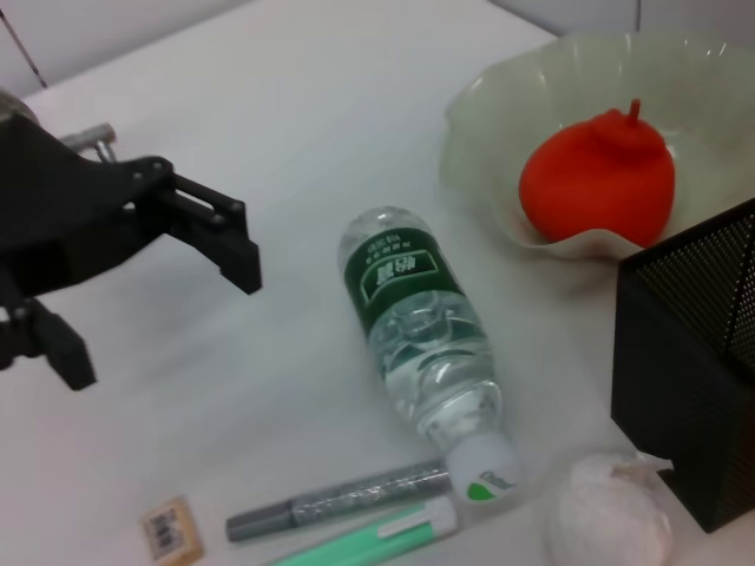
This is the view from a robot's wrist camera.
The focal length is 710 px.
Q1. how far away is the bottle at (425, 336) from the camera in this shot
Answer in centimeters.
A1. 34.6 cm

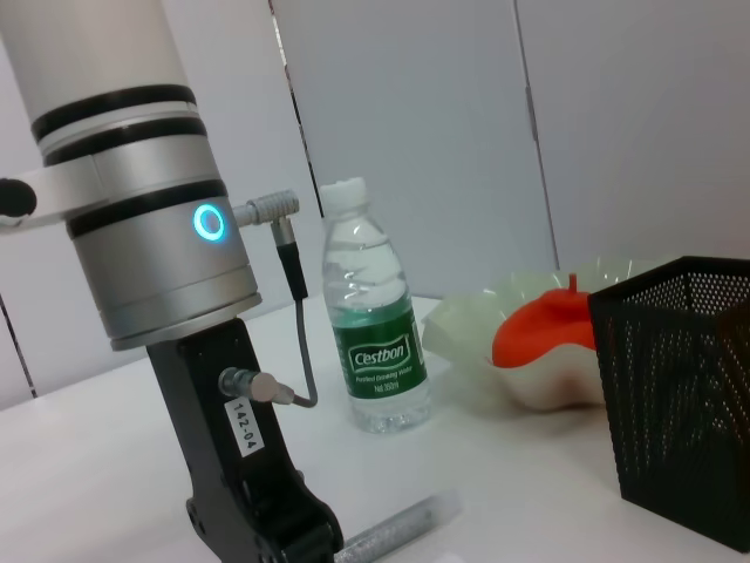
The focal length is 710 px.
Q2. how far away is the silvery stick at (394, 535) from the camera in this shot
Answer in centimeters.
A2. 36.7 cm

